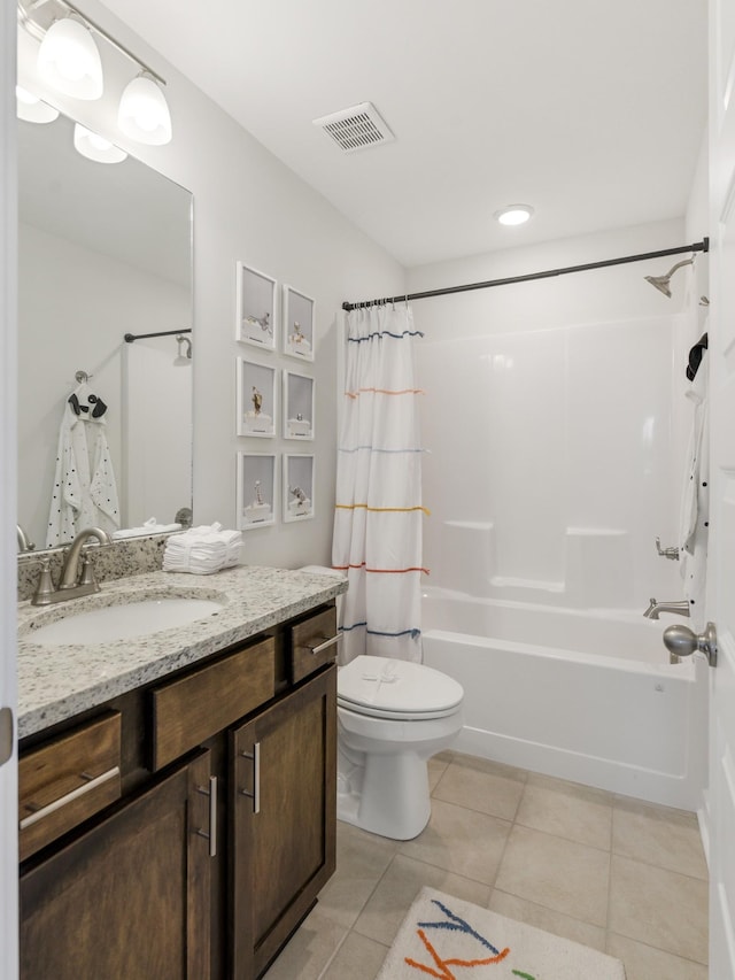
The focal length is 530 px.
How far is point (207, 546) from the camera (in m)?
1.540
